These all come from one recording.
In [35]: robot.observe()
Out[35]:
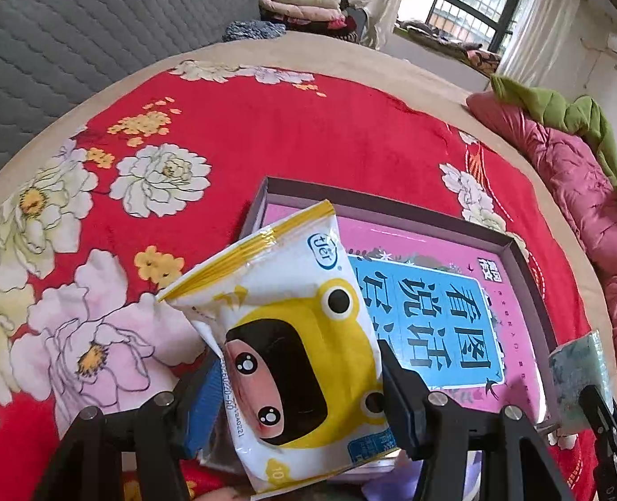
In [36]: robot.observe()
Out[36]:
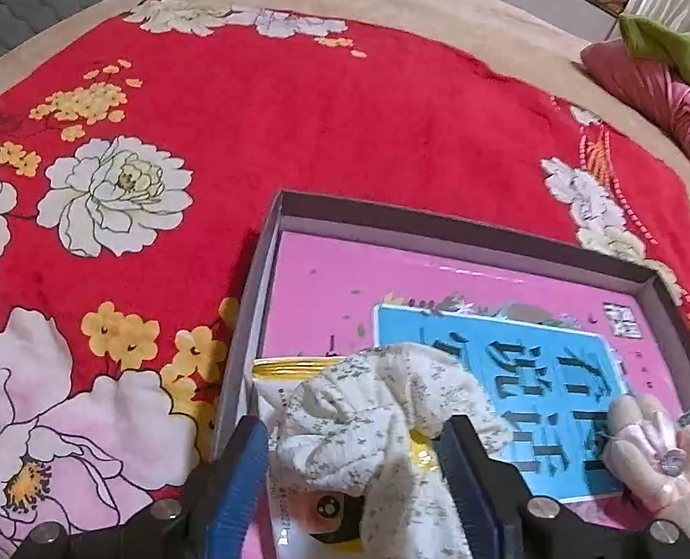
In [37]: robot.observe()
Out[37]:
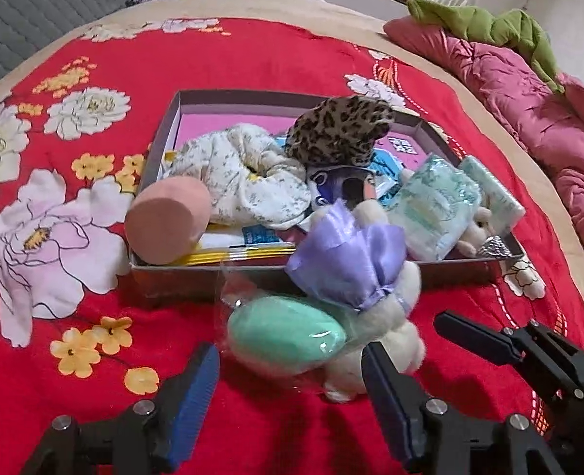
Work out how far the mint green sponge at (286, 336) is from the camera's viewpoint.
The camera is separated from the mint green sponge at (286, 336) by 12.4 cm.

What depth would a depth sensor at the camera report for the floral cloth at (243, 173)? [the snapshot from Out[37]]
The floral cloth at (243, 173) sits 17.6 cm from the camera.

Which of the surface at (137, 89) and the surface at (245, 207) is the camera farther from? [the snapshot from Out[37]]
Depth comparison of the surface at (137, 89) and the surface at (245, 207): the farther is the surface at (137, 89).

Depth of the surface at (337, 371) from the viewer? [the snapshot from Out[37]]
From the lens, the surface at (337, 371) is about 14.3 cm away.

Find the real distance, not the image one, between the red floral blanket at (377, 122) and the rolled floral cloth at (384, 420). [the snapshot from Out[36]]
Measured in 3D, the distance from the red floral blanket at (377, 122) to the rolled floral cloth at (384, 420) is 29.8 cm.

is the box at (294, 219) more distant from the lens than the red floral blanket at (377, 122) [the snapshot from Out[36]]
nope

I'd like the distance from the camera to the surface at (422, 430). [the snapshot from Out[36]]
The image puts the surface at (422, 430) at a depth of 16.3 cm.

